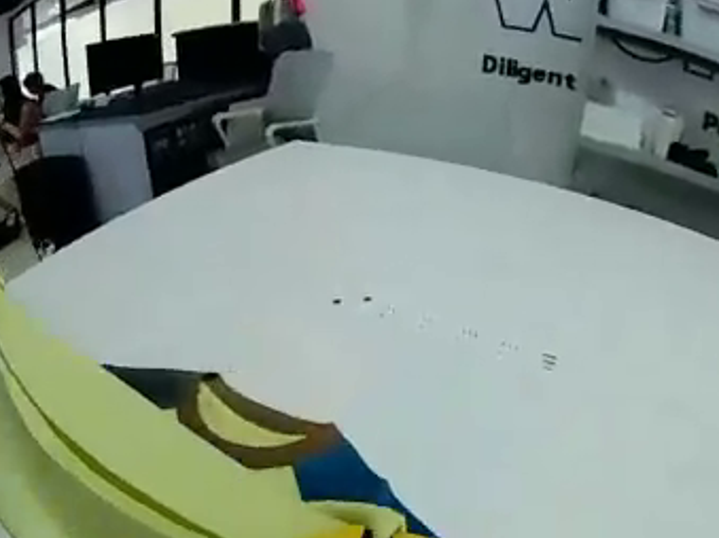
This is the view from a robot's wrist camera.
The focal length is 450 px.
**Who is nearer to the camera, the spot at pixel [493, 530] or the spot at pixel [334, 32]?**
spot at pixel [493, 530]

**Estimate depth: the spot at pixel [211, 136]. (Unit: m) Digits only.**
2.26

**Which is further off, the spot at pixel [654, 75] or the spot at pixel [669, 253]?**
spot at pixel [654, 75]

**Say the depth of the spot at pixel [433, 380]. (Unit: m) Digits only.**
0.38

**Please report the distance between the lens and the spot at pixel [516, 140]. (Unit: m) Digits only.**
2.38

**Please give distance of the spot at pixel [493, 530] from the spot at pixel [516, 140]. (Unit: m) Digits only.**
2.46

**The spot at pixel [669, 253] and the spot at pixel [433, 380]: distance (m)? Digits only.**
0.55

